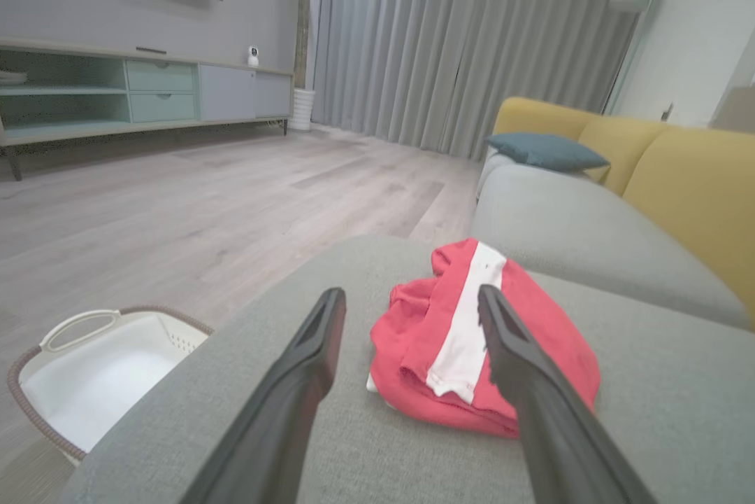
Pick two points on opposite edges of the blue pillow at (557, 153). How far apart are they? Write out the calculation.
True size: about 63.1 cm
Edge pixels: (486, 139), (608, 163)
Size in pixels = sqrt((608 - 486)^2 + (163 - 139)^2) = 124 px
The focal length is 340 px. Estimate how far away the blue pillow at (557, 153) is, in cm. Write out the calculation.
Distance from the camera = focal length * true size / size in pixels = 340 * 63.1 / 124 = 173.0 cm
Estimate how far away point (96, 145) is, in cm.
177.7
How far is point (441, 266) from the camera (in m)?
0.390
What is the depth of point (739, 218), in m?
0.809
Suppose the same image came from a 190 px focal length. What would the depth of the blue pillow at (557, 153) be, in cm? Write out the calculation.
Distance from the camera = focal length * true size / size in pixels = 190 * 63.1 / 124 = 96.7 cm
